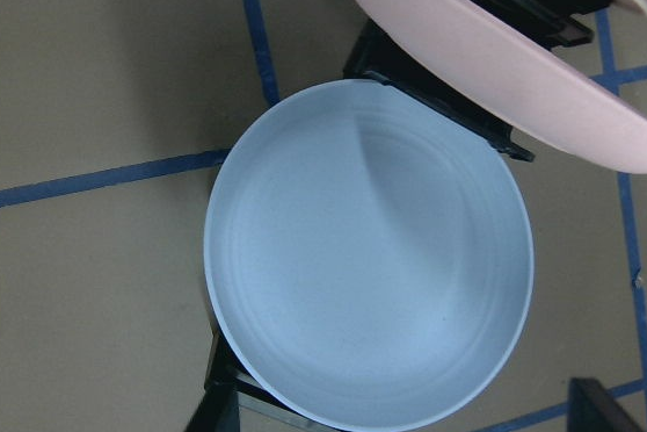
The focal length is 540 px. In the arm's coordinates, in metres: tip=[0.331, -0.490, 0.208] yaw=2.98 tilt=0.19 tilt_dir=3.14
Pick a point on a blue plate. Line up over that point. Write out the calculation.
Blue plate: at (364, 258)
Where the gripper would land: (324, 271)
Error right in the image ~ 0.026 m
Error up in the image ~ 0.006 m
Image right, in the arm's axes = (cos(yaw), sin(yaw)) = (cos(2.98), sin(2.98)) = (-0.987, 0.161)
Image up, in the arm's axes = (-sin(yaw), cos(yaw)) = (-0.161, -0.987)
Move = error right * image right + error up * image up = 0.026 * (-0.987, 0.161) + 0.006 * (-0.161, -0.987) = (-0.027, -0.002) m
Goal = tip + move = (0.331, -0.490) + (-0.027, -0.002) = (0.304, -0.492) m
Distance to move = sqrt((-0.027)**2 + (-0.002)**2) = 0.027 m
Already lined up (within 0.02 m)? 0.027 >= 0.02, so no
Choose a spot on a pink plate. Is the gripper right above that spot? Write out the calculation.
Pink plate: at (504, 60)
Where the gripper would land: (324, 271)
Error right in the image ~ 0.046 m
Error up in the image ~ 0.103 m
Image right, in the arm's axes = (cos(yaw), sin(yaw)) = (cos(2.98), sin(2.98)) = (-0.987, 0.161)
Image up, in the arm's axes = (-sin(yaw), cos(yaw)) = (-0.161, -0.987)
Move = error right * image right + error up * image up = 0.046 * (-0.987, 0.161) + 0.103 * (-0.161, -0.987) = (-0.062, -0.094) m
Goal = tip + move = (0.331, -0.490) + (-0.062, -0.094) = (0.269, -0.584) m
Distance to move = sqrt((-0.062)**2 + (-0.094)**2) = 0.113 m
Lined up (within 0.02 m)? 0.113 >= 0.02, so no
